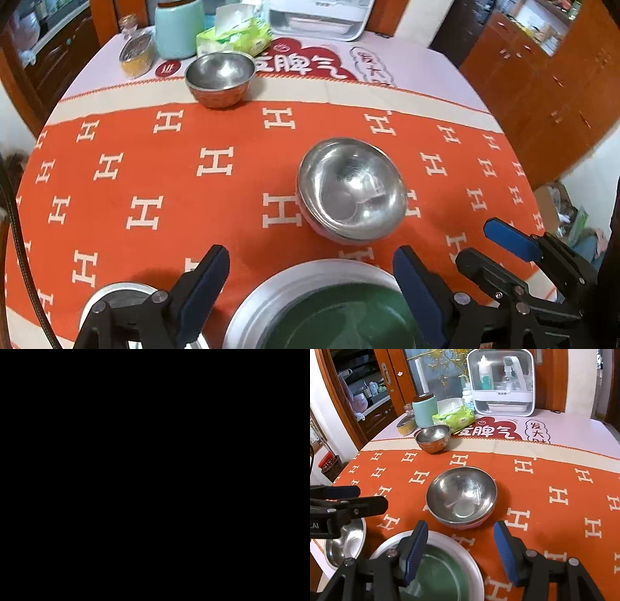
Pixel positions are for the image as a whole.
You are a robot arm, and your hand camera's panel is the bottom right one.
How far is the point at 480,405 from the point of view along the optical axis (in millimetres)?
594

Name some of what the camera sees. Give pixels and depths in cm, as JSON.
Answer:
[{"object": "tablecloth", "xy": [572, 486], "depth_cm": 29.5}]

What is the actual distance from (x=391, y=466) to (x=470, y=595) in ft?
1.419

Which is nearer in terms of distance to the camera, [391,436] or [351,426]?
[391,436]

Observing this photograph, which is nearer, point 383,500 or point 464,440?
point 383,500

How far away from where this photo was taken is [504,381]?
1.651 ft

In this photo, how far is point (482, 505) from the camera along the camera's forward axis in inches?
9.85

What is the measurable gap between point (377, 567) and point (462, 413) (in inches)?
21.61

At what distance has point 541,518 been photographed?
260 millimetres

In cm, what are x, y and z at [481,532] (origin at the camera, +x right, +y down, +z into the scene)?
(3.0, 10.4, 26.4)

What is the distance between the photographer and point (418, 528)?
0.102m

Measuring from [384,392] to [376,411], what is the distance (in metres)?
0.313

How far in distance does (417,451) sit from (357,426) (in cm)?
112.2

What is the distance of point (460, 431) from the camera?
0.536 meters

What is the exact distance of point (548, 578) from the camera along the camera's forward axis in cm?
5.3

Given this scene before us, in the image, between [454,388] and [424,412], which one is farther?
[454,388]

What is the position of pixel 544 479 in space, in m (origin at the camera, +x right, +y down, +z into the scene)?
(0.188, 0.009, 0.326)

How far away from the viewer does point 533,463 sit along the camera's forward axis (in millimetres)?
369
